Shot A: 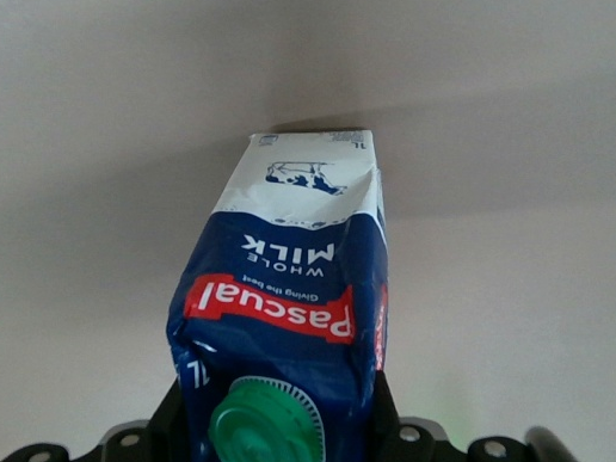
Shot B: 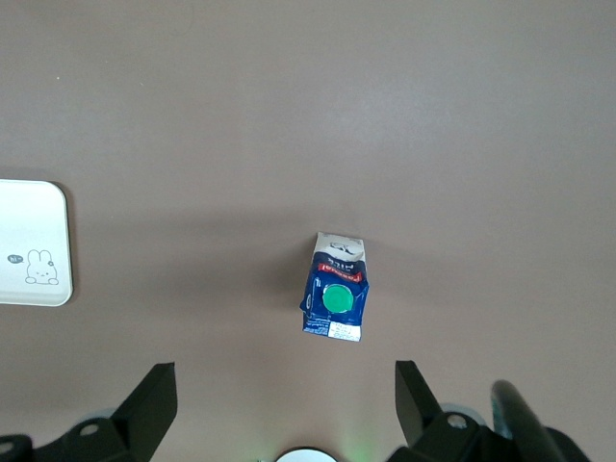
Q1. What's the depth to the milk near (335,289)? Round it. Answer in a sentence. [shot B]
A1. The distance from the camera to the milk near (335,289) is 43cm.

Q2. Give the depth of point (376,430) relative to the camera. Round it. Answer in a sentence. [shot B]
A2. Point (376,430) sits 69cm from the camera.

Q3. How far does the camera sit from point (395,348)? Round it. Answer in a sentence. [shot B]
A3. The camera's distance to point (395,348) comes out to 65cm.

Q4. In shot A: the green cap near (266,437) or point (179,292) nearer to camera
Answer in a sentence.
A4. Checking the green cap near (266,437) against point (179,292), the one with less depth is the green cap near (266,437).

